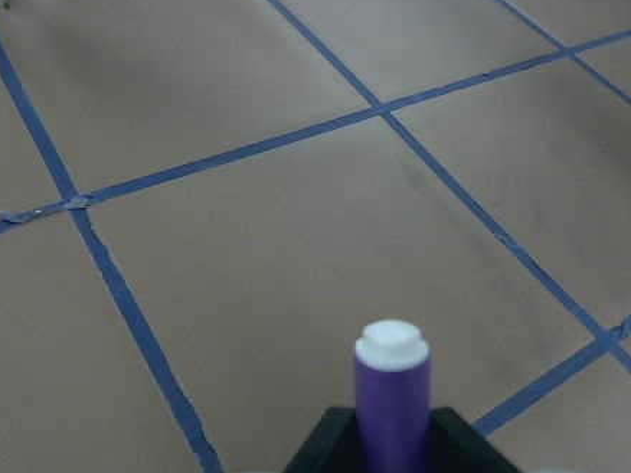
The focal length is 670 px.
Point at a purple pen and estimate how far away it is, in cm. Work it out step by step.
Location: (392, 349)
Edge pixels: (359, 432), (427, 432)
Span in the image = 427 - 359 = 68 px
True span ≈ 1.4 cm
Depth = focal length · true span / span in the image = 670 · 1.4 / 68 = 13.8 cm
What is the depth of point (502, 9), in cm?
68.6
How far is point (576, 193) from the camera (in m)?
0.509
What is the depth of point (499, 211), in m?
0.479
